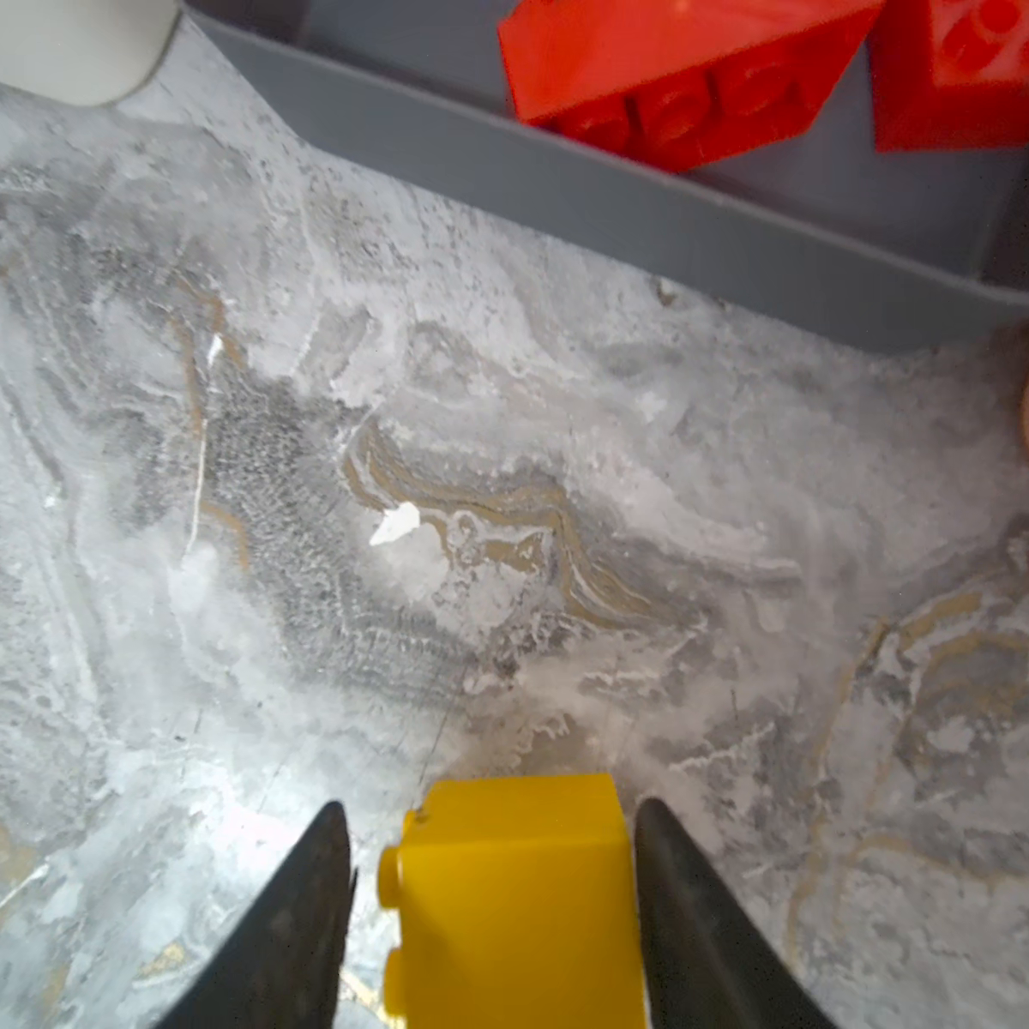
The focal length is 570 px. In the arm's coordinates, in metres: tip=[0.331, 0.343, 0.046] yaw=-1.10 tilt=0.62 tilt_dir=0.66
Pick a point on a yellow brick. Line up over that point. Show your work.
Yellow brick: at (514, 898)
Spot straight below the gripper: (482, 831)
Offset right in the image ≈ 0.006 m
Offset up in the image ≈ -0.009 m
Image right, in the arm's axes = (cos(yaw), sin(yaw)) = (cos(-1.10), sin(-1.10)) = (0.454, -0.891)
Image up, in the arm's axes = (-sin(yaw), cos(yaw)) = (0.891, 0.454)
Move = offset right × image right + offset up × image up = 0.006 × (0.454, -0.891) + (-0.009) × (0.891, 0.454) = (-0.005, -0.009) m
Goal = tip + move = (0.331, 0.343) + (-0.005, -0.009) = (0.326, 0.334) m
Length of the move = √((-0.005)² + (-0.009)²) = 0.010 m
Already lined up (within 0.02 m)? 0.010 < 0.02, so yes
